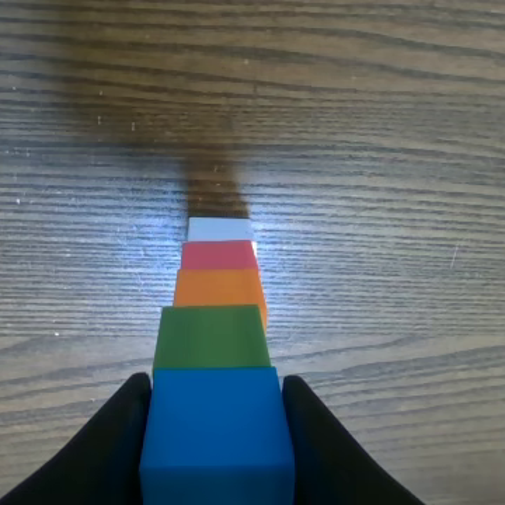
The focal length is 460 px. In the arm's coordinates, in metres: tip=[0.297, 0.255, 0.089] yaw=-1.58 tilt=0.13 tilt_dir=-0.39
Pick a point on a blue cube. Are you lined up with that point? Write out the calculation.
Blue cube: at (218, 438)
Going straight down, the gripper lands at: (220, 398)
Gap right in the picture ≈ -0.001 m
Gap up in the picture ≈ 0.008 m, ignoring height (the point only appears below the landing spot because of the viewpoint)
Picture right, in the arm's axes = (cos(yaw), sin(yaw)) = (cos(-1.58), sin(-1.58)) = (-0.009, -1.000)
Picture up, in the arm's axes = (-sin(yaw), cos(yaw)) = (1.000, -0.009)
Move = gap right · picture right + gap up · picture up = -0.001 · (-0.009, -1.000) + 0.008 · (1.000, -0.009) = (0.008, 0.001) m
Target = tip + move = (0.297, 0.255) + (0.008, 0.001) = (0.305, 0.256) m
Length of the move = √(0.008² + 0.001²) = 0.008 m
Lined up (within 0.02 m)? 0.008 < 0.02, so yes
